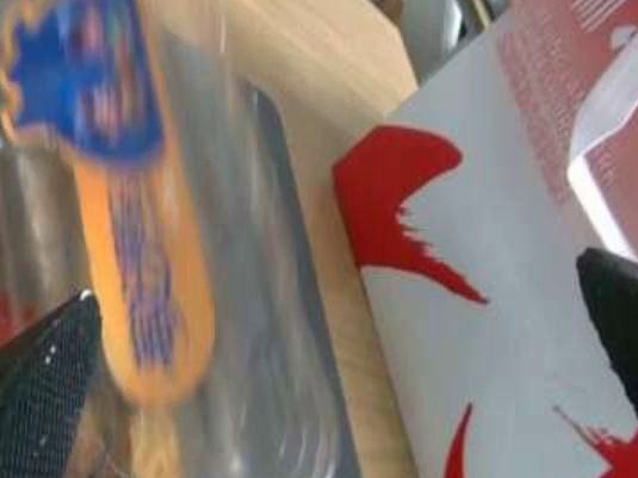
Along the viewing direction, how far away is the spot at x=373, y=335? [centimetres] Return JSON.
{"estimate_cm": 40.5}
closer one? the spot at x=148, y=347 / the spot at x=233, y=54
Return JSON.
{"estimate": "spot at x=148, y=347"}
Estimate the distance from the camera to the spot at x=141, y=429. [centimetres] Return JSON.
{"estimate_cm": 20.1}
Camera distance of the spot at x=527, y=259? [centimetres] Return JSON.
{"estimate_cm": 33.1}
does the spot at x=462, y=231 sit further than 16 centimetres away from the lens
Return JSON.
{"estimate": true}
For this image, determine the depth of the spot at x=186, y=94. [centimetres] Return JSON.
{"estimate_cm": 34.3}
